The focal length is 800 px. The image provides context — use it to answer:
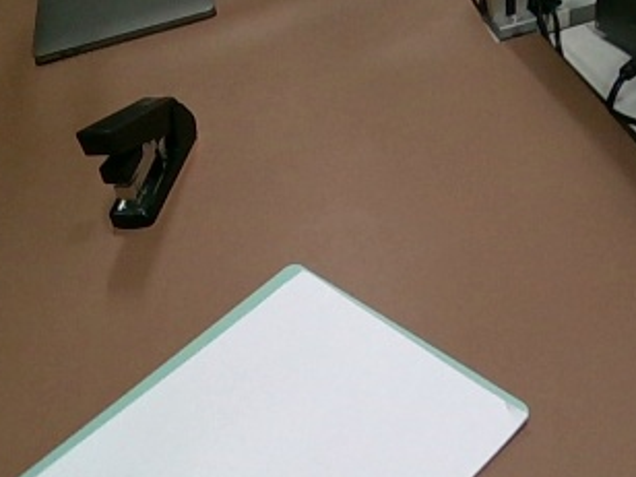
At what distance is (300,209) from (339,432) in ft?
0.738

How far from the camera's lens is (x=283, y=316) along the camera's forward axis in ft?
1.869

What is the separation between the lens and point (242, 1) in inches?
38.02

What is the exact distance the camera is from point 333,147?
2.337 ft

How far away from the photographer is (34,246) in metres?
0.693

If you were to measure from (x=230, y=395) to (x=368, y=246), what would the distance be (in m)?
0.160

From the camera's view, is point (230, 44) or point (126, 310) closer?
point (126, 310)

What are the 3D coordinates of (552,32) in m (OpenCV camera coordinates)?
(0.231, -0.202, 0.794)

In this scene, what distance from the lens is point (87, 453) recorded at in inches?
20.24

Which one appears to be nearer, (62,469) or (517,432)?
(517,432)

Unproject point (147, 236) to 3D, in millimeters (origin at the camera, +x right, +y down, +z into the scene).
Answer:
(-139, 0, 671)

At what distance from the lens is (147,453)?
50.3cm

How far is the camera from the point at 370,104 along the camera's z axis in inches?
29.56

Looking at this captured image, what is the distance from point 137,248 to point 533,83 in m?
0.378

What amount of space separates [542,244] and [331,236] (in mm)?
160

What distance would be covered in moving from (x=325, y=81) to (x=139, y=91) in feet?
0.654

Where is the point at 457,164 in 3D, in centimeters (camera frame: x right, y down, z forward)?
(11.5, -6.0, 66.1)

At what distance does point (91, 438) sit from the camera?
1.713ft

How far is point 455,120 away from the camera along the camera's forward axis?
709 millimetres

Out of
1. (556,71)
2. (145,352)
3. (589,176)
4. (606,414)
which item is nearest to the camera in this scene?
(606,414)

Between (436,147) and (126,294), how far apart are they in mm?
281

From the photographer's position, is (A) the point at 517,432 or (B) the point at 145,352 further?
(B) the point at 145,352

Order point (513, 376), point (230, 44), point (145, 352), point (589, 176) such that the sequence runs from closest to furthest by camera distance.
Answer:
1. point (513, 376)
2. point (145, 352)
3. point (589, 176)
4. point (230, 44)
